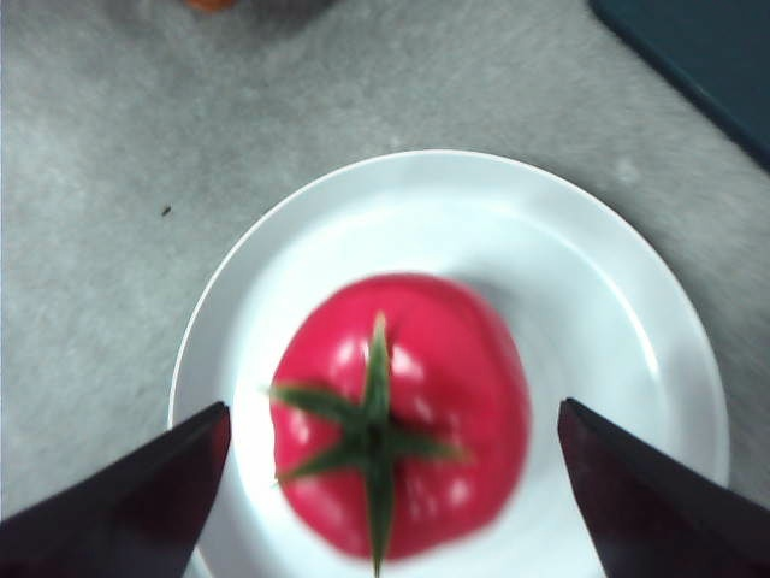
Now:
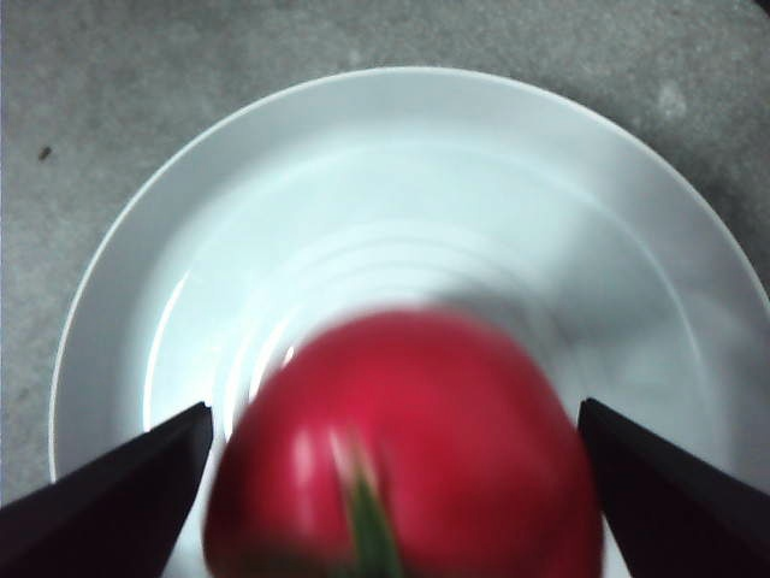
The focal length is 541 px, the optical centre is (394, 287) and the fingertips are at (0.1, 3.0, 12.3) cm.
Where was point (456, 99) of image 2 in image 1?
[467, 171]
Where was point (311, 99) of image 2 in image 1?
[363, 173]
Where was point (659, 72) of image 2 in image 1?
[618, 150]
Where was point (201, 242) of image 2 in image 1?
[280, 275]
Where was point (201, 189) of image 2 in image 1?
[284, 236]
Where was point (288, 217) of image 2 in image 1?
[342, 255]
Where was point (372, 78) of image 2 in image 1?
[406, 158]
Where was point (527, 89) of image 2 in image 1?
[518, 164]
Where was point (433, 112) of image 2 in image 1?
[451, 180]
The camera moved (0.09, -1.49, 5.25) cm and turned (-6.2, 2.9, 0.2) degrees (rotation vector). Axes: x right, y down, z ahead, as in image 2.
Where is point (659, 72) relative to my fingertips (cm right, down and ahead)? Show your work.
Match in image 1: (618, 150)
Lens distortion: small
Corrected for the turn = (618, 150) rotated by (6.2, -2.9, -0.2) degrees = (593, 88)
Shift in x = 593 − 659 = -66 px
Pixels from centre = 593 − 394 = 199 px
Depth = (focal length × move right − pixels from centre × move ahead) ÷ shift = (541 × 0.09 − 199 × 5.25) ÷ (-66) = (48.69 − 1044.75) ÷ (-66) = -996.06 ÷ (-66) = 15.1 cm
Right of the camera = (x − centre x) × depth ÷ focal length = (659 − 394) × 15.1 ÷ 541 = 7.4 cm
Down from the camera = (y − centre y) × depth ÷ focal length = (72 − 287) × 15.1 ÷ 541 = -6.0 cm
From the fingertips = (right, down, depth) − fingertips = (7.4, -6.0, 15.1) − (0.1, 3.0, 12.3) = (7.3, -9.0, 2.8) cm
Between the fingers? no
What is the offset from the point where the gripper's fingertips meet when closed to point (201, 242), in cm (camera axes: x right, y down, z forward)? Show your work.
Match in image 1: (280, 275)
Lens distortion: small
Corrected for the turn = (280, 275) rotated by (6.2, -2.9, -0.2) degrees = (250, 216)
Shift in x = 250 − 201 = 49 px
Pixels from centre = 250 − 394 = -144 px
Depth = (focal length × move right − pixels from centre × move ahead) ÷ shift = (541 × 0.09 − (-144) × 5.25) ÷ 49 = (48.69 − (-756)) ÷ 49 = 804.69 ÷ 49 = 16.4 cm
Right of the camera = (x − centre x) × depth ÷ focal length = (201 − 394) × 16.4 ÷ 541 = -5.9 cm
Down from the camera = (y − centre y) × depth ÷ focal length = (242 − 287) × 16.4 ÷ 541 = -1.4 cm
From the fingertips = (right, down, depth) − fingertips = (-5.9, -1.4, 16.4) − (0.1, 3.0, 12.3) = (-6.0, -4.4, 4.1) cm
Between the fingers? no
